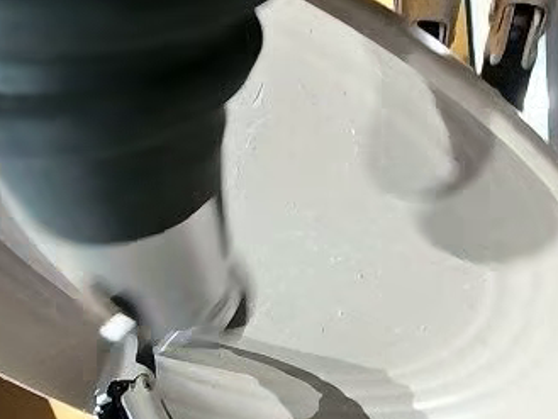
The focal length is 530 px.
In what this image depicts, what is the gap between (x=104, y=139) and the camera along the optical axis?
0.208ft

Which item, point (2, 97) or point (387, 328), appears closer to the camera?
point (2, 97)

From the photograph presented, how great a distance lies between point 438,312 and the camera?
0.153 m

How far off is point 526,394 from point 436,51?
11.0 centimetres

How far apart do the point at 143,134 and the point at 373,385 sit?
0.470 ft

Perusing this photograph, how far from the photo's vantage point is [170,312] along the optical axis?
0.155m

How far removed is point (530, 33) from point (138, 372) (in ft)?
0.422

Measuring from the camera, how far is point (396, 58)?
8.0 centimetres

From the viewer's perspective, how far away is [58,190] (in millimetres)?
72

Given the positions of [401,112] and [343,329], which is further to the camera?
[343,329]

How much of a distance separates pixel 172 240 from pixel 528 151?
3.56 inches

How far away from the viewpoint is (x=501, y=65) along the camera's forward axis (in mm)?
118

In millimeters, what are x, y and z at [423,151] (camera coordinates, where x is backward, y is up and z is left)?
(-103, 11, -28)

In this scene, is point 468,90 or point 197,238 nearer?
point 468,90

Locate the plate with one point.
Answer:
(414, 275)

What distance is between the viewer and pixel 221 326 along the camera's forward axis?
17.7 cm

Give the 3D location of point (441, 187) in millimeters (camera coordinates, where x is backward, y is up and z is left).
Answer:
(-110, 5, -34)

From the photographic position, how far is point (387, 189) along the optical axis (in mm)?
121
